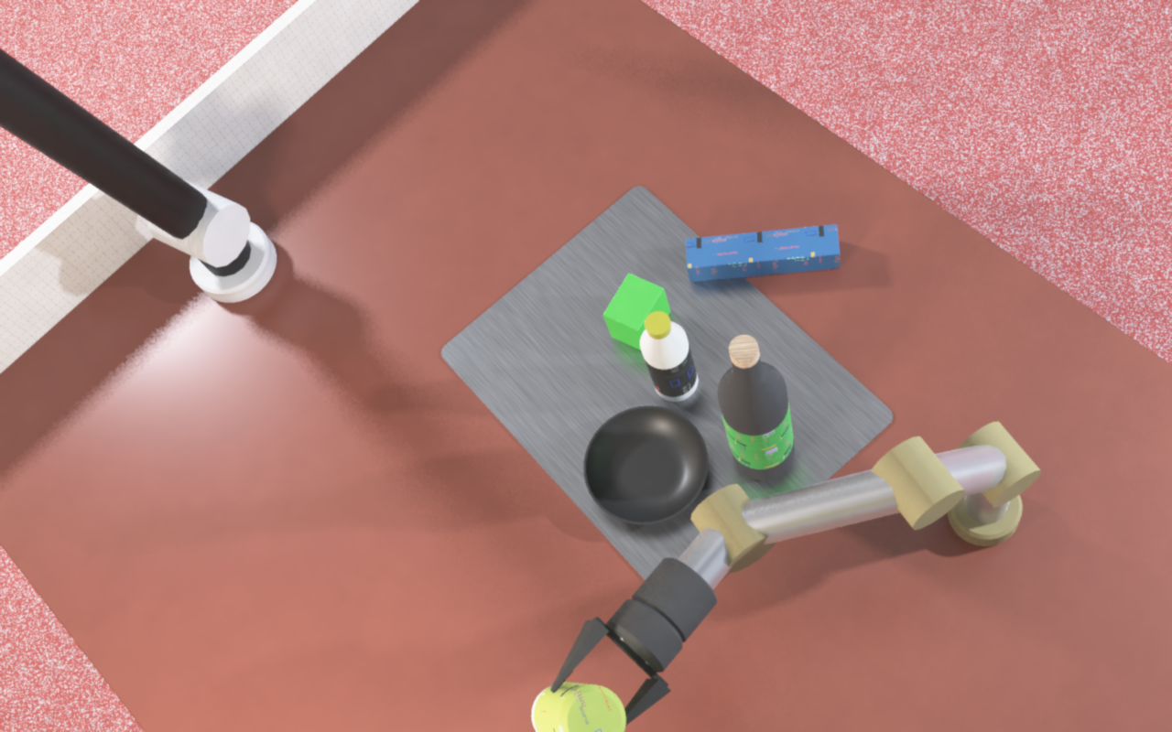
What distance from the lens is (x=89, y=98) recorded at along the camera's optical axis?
3.123 meters

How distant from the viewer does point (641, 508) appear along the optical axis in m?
1.620

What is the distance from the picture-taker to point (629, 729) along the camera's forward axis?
1524 millimetres

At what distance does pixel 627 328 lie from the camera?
1.665 metres

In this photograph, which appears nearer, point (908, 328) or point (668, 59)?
point (908, 328)

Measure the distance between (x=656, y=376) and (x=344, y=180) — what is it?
0.598 meters

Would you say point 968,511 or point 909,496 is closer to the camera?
point 909,496

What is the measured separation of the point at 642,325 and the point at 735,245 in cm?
16.8

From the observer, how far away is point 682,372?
1610 millimetres

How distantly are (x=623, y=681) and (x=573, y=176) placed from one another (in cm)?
70.1

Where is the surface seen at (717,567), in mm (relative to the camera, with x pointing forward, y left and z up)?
(1323, -131, -201)

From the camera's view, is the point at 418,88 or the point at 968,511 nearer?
the point at 968,511

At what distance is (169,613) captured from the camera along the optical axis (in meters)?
1.691

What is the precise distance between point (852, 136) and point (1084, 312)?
44.93 inches

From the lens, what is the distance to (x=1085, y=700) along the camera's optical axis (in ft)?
4.743

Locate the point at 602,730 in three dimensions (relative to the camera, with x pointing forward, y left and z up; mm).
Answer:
(1218, -15, -334)

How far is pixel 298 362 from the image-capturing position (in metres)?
1.807

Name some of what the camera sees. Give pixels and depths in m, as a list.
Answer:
- box [763, 252]: 1.696 m
- bottle [668, 358]: 1.566 m
